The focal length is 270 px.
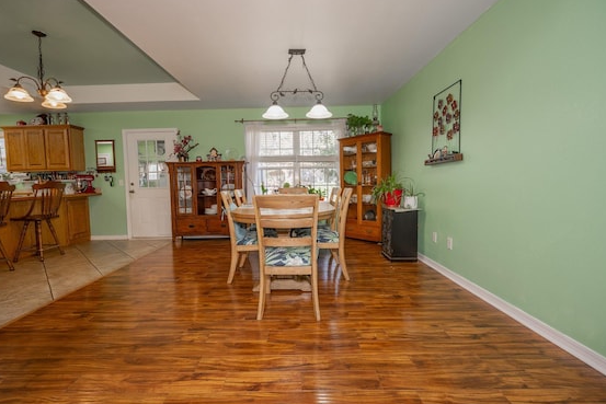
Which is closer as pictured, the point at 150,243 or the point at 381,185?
the point at 381,185

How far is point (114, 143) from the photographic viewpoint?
4.86 meters

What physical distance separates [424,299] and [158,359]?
206 centimetres

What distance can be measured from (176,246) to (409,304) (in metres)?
3.60

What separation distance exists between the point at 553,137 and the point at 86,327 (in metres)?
3.38

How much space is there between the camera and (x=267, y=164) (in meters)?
5.13

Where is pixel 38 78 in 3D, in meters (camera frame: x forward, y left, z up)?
(3.74, 3.89, 1.82)

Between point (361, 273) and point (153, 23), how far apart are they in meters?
3.08

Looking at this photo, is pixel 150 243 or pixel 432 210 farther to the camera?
pixel 150 243

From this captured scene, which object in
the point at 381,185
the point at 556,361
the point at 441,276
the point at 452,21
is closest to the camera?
the point at 556,361

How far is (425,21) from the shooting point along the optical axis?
237cm

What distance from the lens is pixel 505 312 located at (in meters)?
2.19

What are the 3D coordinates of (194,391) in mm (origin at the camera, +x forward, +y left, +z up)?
(1360, 546, -943)

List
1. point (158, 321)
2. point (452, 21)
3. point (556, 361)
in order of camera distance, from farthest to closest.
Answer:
point (452, 21), point (158, 321), point (556, 361)

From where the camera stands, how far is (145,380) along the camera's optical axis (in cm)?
142

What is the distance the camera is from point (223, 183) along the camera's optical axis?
4809mm

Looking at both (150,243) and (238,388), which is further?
(150,243)

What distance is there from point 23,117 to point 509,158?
735cm

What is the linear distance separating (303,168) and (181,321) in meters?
3.62

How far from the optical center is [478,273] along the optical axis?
2.52 m

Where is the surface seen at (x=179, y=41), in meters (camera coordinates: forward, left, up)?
(2.50, 1.19, 1.54)

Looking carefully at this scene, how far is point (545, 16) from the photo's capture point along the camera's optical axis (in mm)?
1786

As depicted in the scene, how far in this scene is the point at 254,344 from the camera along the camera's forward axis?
5.72 ft
